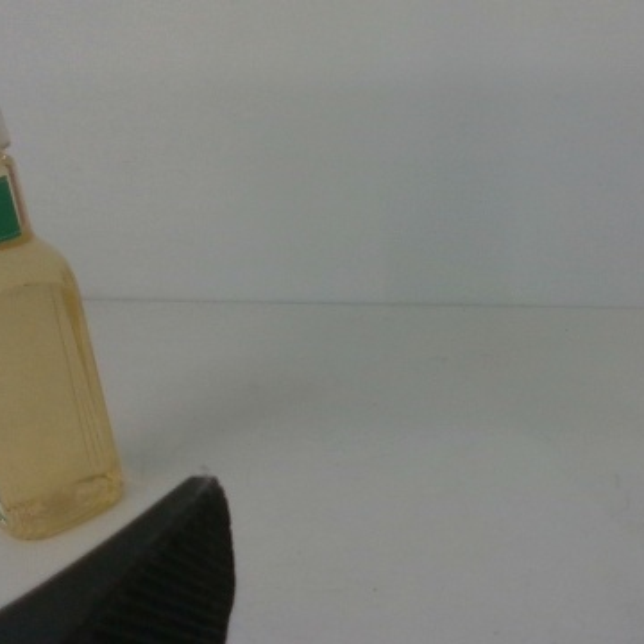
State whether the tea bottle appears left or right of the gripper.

Left.

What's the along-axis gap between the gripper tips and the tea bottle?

Approximately 22.8 cm.

